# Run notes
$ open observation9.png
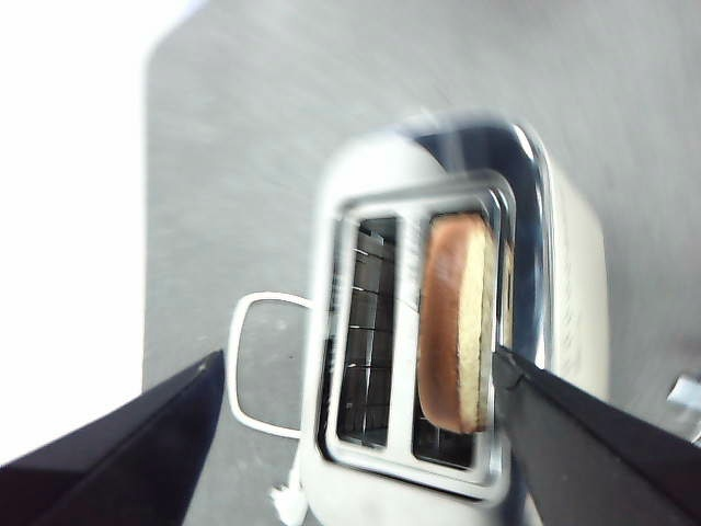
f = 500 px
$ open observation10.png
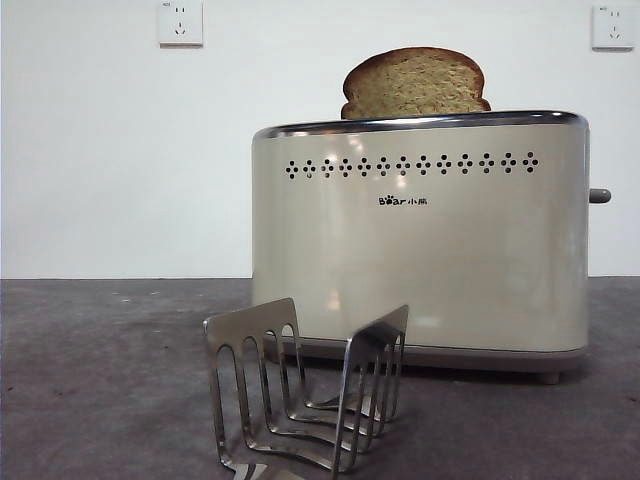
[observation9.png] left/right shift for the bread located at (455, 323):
4.6 cm right
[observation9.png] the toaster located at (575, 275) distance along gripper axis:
16.6 cm
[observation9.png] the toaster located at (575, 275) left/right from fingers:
13.1 cm right
